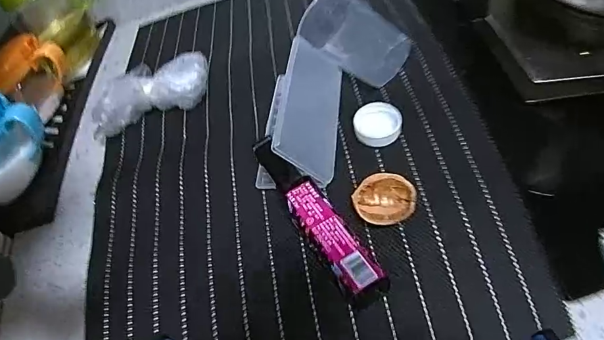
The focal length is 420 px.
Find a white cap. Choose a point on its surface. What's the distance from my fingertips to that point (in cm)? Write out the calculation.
Where the fingertips would meet: pixel (352, 336), depth ≈ 12.9 cm
White cap: pixel (377, 122), depth ≈ 28.1 cm
Ahead = object depth - fingertip depth = 28.1 - 12.9 = 15.2 cm
Right of the fingertips ≈ 1.9 cm
Down from the fingertips ≈ -10.4 cm
Straight-line distance = √(ahead² + right² + down²) = √(15.2² + 1.9² + (-10.4)²) = 18.5 cm
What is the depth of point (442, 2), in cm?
36.8
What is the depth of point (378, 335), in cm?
22.3
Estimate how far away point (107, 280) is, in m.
0.26
